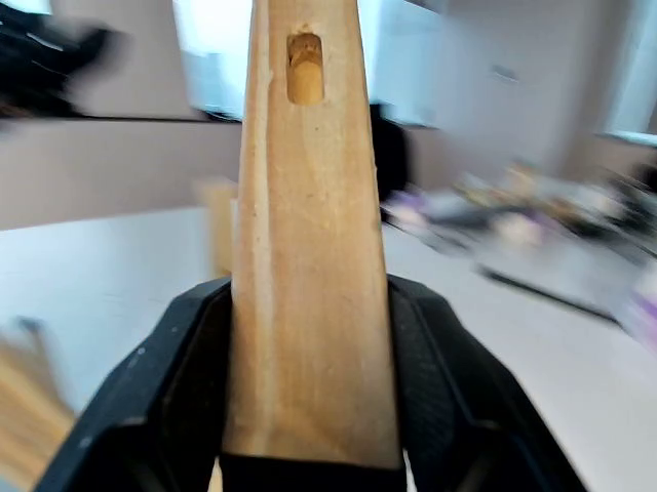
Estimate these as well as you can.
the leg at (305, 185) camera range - 86 mm
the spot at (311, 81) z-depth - 96 mm
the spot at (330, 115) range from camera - 91 mm
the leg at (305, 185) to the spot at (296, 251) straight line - 19 mm
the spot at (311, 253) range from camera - 80 mm
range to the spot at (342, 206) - 85 mm
